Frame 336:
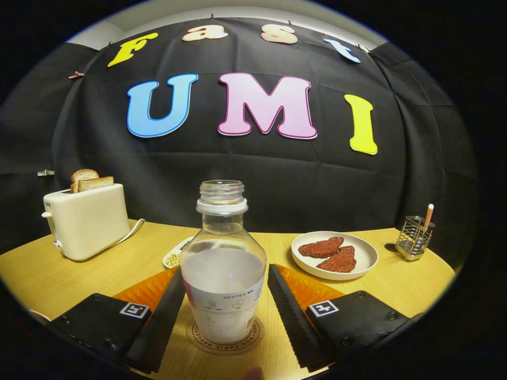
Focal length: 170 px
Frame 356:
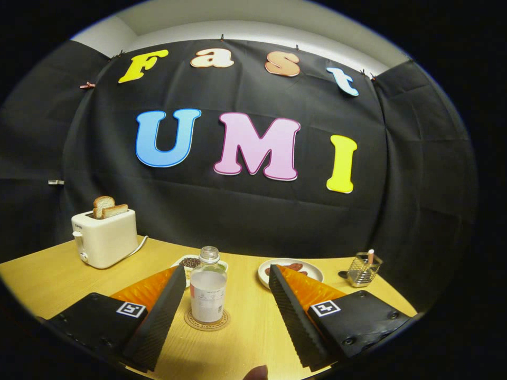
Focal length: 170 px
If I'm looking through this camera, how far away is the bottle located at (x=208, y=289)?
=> 18.3 cm.
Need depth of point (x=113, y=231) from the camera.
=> 34.5 cm.
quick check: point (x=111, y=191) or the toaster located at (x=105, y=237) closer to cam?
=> The toaster located at (x=105, y=237).
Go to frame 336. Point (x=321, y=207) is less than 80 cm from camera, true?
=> Yes.
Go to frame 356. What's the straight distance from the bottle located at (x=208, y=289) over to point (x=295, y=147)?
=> 67.1 cm.
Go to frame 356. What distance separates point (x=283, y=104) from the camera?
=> 69.4 cm.
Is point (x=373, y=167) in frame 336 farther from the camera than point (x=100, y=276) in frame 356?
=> Yes.
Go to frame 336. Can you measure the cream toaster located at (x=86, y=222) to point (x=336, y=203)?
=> 74.6 cm.
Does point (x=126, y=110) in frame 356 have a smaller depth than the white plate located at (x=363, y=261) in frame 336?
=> No.
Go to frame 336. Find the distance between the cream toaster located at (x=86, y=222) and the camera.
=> 21.9 cm.
